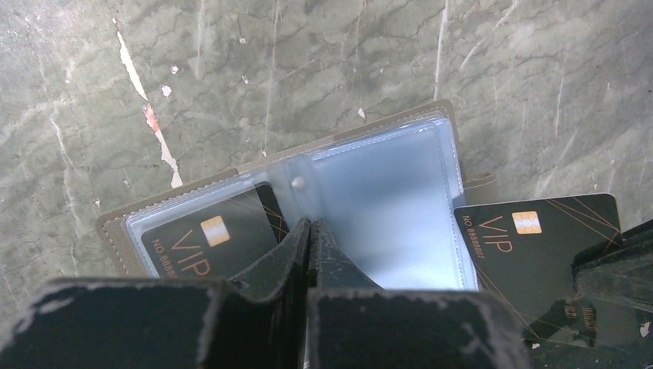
Operator: How far into the scene is pixel x=283, y=201, counting from the camera? Measure in centimeters. Leave out the unit.
Robot: 14.1
Operator: I'd like the distance from the camera to pixel x=258, y=28. Measure in centimeters. Leave out the unit.
Robot: 13.4
Operator: Tell me which of pixel x=567, y=22 and pixel x=306, y=251 is more distant from the lens.
Robot: pixel x=567, y=22
Operator: From this vantage point, how far off is pixel x=358, y=240? Measure in centimeters. Leave out the unit.
Robot: 14.8
Operator: Can you tell how far pixel x=302, y=227 is from the camera? Measure in centimeters. Leave out the unit.
Robot: 12.9
Operator: Estimate, in the real 3D scene, the distance from pixel x=302, y=227 to pixel x=117, y=193. Measure in centimeters. Leave out the unit.
Robot: 7.6
